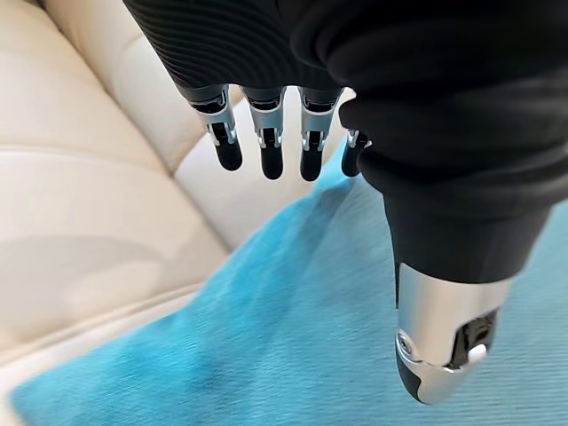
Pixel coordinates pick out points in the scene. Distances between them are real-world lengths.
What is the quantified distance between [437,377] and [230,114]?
0.15m

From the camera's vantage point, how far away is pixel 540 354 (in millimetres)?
134

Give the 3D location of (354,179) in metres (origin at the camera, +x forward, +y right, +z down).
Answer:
(0.172, 0.040, -0.030)

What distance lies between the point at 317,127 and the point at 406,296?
4.55 inches

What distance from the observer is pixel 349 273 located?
0.499 feet

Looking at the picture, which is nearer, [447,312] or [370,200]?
[447,312]

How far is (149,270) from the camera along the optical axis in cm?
28.6

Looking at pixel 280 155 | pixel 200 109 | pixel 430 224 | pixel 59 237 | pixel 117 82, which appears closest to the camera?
pixel 430 224

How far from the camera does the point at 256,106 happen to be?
0.15m

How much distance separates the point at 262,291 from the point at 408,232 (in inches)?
4.56

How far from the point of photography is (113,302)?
0.24 m

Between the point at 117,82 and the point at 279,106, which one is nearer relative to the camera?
the point at 279,106

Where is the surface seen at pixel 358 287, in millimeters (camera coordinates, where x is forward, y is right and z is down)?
(147, 37, 32)

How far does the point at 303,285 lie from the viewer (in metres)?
0.16

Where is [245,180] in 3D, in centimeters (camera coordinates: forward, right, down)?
(39.1, -6.4, -6.7)

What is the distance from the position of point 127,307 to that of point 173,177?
0.24m

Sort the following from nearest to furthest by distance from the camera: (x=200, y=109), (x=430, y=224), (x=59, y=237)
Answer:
(x=430, y=224), (x=200, y=109), (x=59, y=237)

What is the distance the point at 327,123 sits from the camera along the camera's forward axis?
156mm

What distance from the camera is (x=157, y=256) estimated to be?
1.003 ft

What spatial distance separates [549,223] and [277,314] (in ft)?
0.53

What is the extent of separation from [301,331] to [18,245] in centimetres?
23.7

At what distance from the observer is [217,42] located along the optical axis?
76 millimetres
